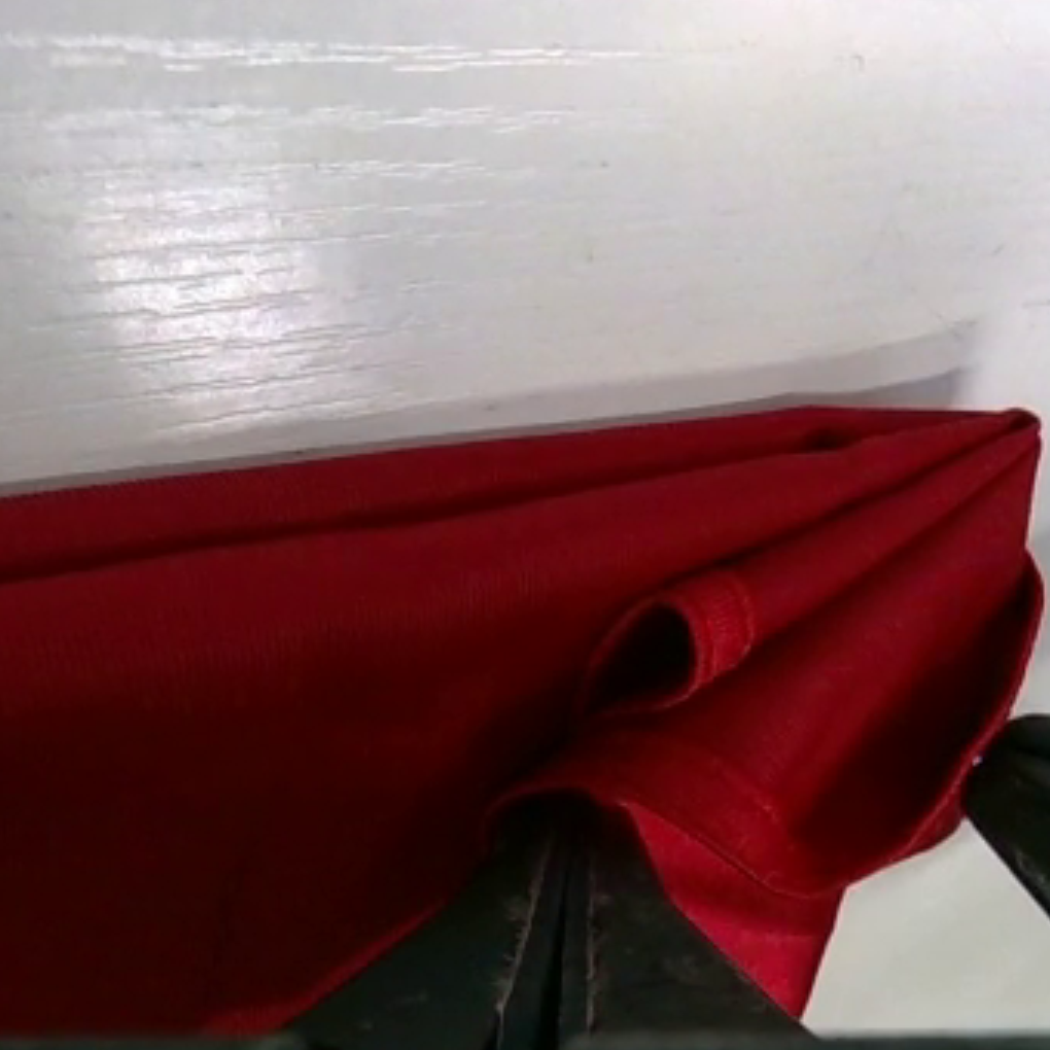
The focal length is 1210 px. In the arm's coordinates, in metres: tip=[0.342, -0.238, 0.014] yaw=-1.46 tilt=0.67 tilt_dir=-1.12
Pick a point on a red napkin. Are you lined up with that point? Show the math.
Red napkin: pixel (91, 702)
Spot straight below the gripper: (554, 797)
Gap right in the image ~ -0.049 m
Gap up in the image ~ 0.048 m
Image right, in the arm's axes = (cos(yaw), sin(yaw)) = (cos(-1.46), sin(-1.46)) = (0.111, -0.994)
Image up, in the arm's axes = (-sin(yaw), cos(yaw)) = (0.994, 0.111)
Move = gap right * image right + gap up * image up = -0.049 * (0.111, -0.994) + 0.048 * (0.994, 0.111) = (0.042, 0.054) m
Goal = tip + move = (0.342, -0.238) + (0.042, 0.054) = (0.384, -0.184) m
Distance to move = sqrt(0.042**2 + 0.054**2) = 0.068 m
Lined up (within 0.02 m)? 0.068 >= 0.02, so no
